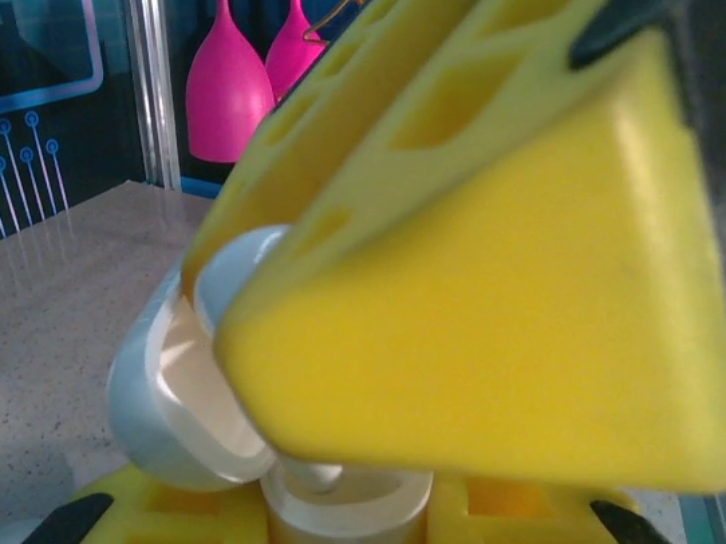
Measured from the camera, the closer of pixel 4,134 and pixel 397,85 is pixel 397,85.
The depth at the open charging case at 174,393 is five centimetres.
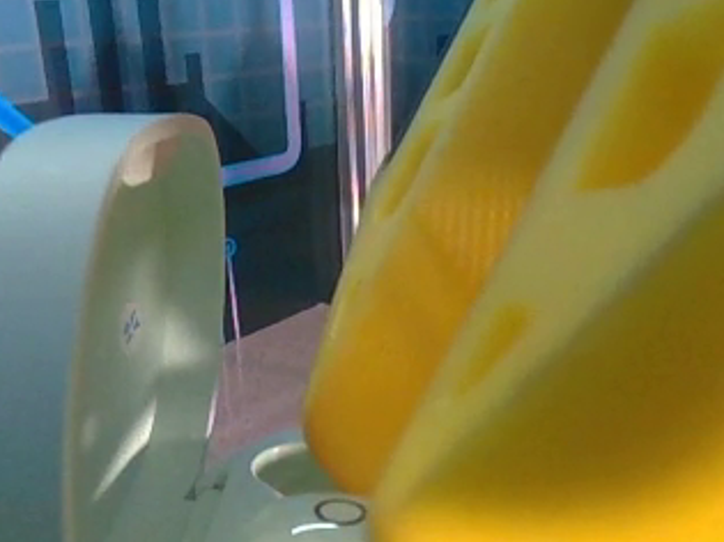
Measured from the camera, the closer of pixel 371,148 and pixel 106,90 is pixel 106,90.
The depth at pixel 235,143 is seventy-eight centimetres.
